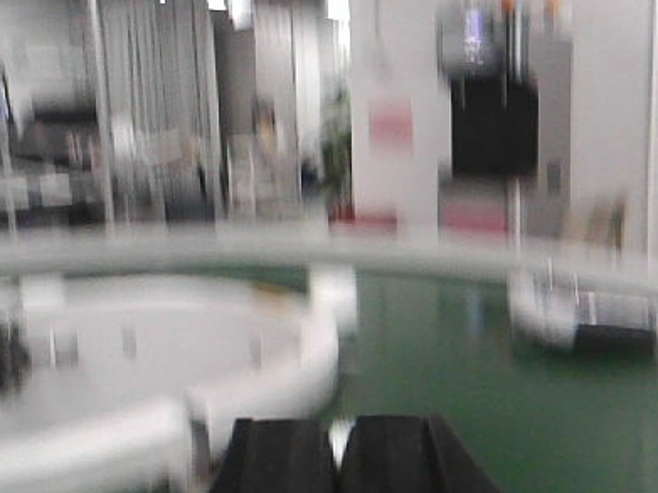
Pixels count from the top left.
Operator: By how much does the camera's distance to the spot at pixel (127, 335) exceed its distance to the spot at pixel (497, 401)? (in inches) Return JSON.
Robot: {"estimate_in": 13.1}
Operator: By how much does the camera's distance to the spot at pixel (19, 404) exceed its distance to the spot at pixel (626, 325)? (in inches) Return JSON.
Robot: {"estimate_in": 6.2}
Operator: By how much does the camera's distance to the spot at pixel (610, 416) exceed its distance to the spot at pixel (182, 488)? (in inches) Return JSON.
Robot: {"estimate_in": 4.4}
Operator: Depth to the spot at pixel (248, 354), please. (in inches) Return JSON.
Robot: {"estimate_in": 42.3}
